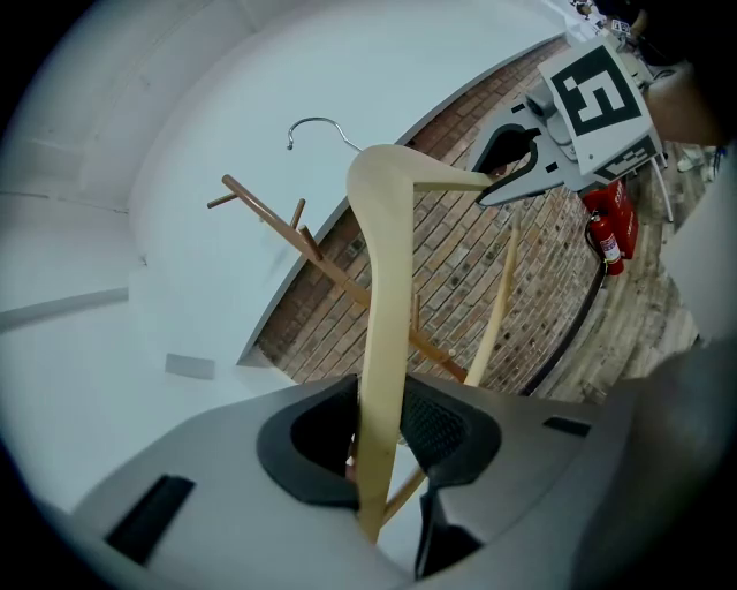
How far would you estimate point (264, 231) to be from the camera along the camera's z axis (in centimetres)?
54.0

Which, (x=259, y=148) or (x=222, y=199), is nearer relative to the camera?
(x=222, y=199)

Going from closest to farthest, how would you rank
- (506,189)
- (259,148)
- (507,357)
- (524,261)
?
(506,189)
(259,148)
(524,261)
(507,357)

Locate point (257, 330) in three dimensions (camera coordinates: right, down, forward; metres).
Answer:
(-0.469, 0.151, 0.637)

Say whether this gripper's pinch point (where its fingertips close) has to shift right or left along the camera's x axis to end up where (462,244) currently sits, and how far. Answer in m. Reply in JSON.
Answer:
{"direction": "right", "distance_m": 0.366}

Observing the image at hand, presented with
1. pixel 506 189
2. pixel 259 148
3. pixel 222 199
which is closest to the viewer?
pixel 506 189

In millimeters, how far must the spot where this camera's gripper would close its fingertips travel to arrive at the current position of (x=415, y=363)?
708

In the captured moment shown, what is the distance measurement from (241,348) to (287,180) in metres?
0.693

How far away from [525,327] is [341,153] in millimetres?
1101

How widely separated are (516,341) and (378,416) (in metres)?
0.968

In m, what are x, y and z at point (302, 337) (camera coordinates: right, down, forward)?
(-0.314, 0.199, 0.753)

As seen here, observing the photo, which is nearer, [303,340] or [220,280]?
[220,280]

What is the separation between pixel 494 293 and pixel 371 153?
2.569 feet

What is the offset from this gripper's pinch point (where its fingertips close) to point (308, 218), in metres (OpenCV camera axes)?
(-0.216, -0.302, 0.420)

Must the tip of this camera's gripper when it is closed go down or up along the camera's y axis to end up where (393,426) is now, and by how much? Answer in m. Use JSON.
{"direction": "down", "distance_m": 0.025}

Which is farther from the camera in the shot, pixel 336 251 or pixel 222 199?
pixel 336 251

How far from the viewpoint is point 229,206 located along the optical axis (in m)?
0.526

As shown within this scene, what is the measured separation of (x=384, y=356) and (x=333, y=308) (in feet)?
2.131

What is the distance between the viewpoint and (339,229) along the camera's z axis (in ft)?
2.197

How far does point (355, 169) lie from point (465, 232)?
2.237 feet

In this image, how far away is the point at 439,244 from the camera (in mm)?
656

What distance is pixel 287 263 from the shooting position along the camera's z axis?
55.7 centimetres

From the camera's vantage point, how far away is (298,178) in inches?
19.95

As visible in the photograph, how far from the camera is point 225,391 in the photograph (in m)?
0.543

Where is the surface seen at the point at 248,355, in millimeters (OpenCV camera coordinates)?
(-600, 303, 721)

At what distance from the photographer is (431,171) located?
0.439 ft

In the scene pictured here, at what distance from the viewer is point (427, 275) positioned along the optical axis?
2.224 feet
